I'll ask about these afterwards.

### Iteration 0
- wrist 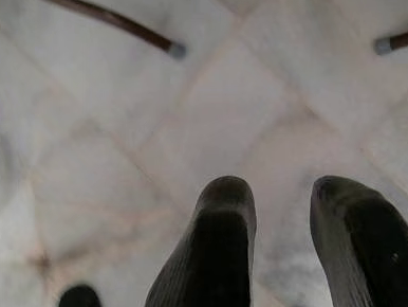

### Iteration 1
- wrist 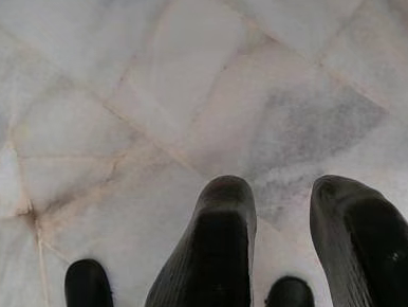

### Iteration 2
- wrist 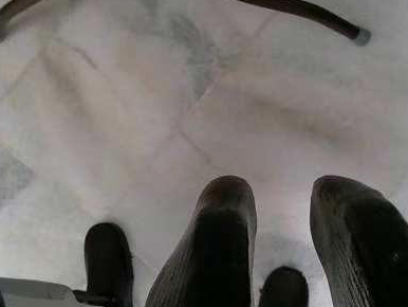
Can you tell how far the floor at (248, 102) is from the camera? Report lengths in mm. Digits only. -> 686
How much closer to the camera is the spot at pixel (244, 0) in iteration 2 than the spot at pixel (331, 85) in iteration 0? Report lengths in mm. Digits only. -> 93
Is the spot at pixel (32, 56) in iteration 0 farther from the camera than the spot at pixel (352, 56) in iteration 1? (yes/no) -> yes
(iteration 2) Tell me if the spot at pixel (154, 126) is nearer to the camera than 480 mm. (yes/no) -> no
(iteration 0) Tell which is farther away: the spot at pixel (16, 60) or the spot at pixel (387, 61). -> spot at pixel (16, 60)
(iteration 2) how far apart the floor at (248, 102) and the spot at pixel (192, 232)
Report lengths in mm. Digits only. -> 623
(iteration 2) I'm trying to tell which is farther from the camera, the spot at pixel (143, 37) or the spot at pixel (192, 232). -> spot at pixel (143, 37)
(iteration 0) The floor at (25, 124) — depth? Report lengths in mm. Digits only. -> 755
